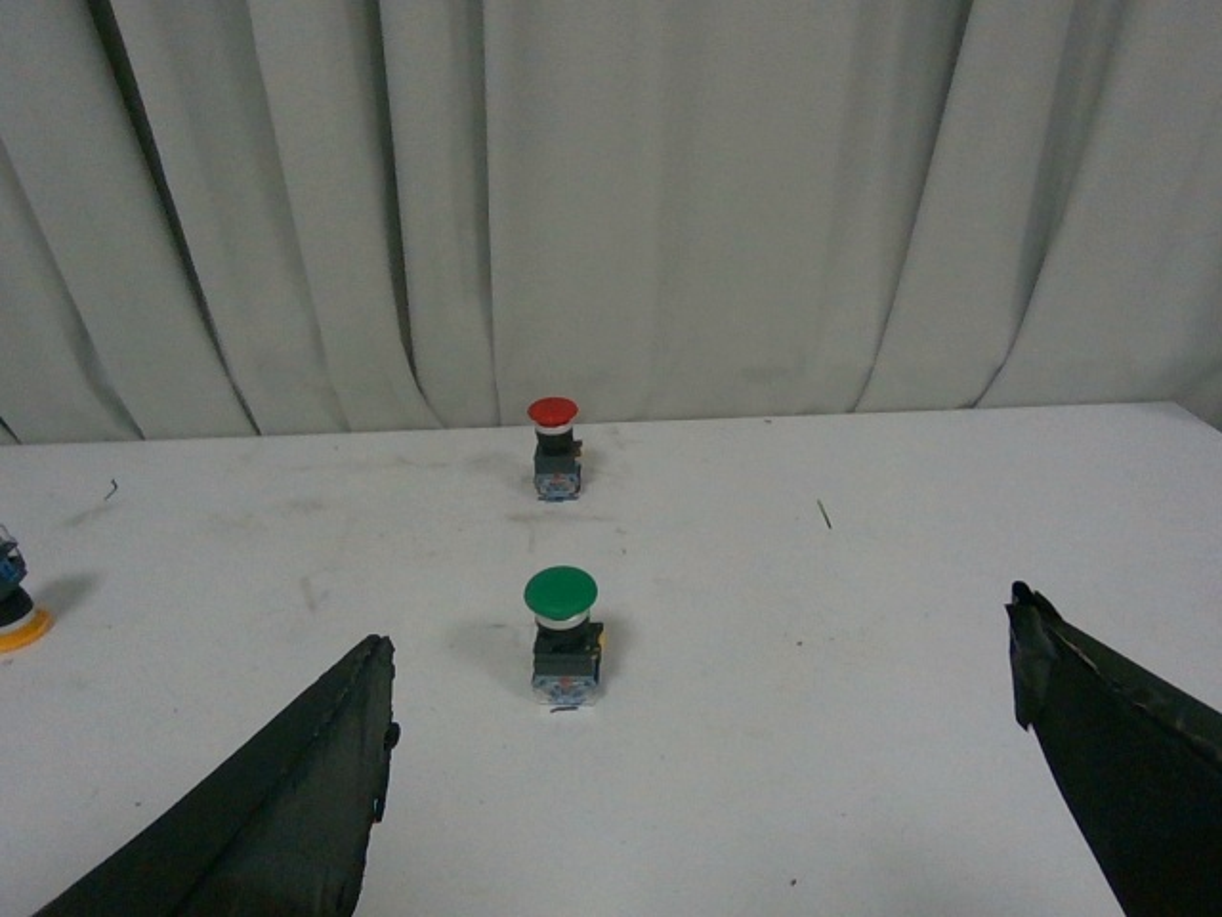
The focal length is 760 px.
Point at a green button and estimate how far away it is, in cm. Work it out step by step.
Position in the image: (562, 593)
Endpoints: (526, 593), (596, 593)
Apparent span = 596 - 526 = 70 px
True span ≈ 3.6 cm
Depth = focal length · true span / apparent span = 760 · 3.6 / 70 = 39.1 cm
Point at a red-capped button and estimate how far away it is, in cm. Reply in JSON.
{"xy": [548, 411], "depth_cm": 57.8}
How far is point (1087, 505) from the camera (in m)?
0.59
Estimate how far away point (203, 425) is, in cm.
70.5
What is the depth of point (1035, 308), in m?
0.64
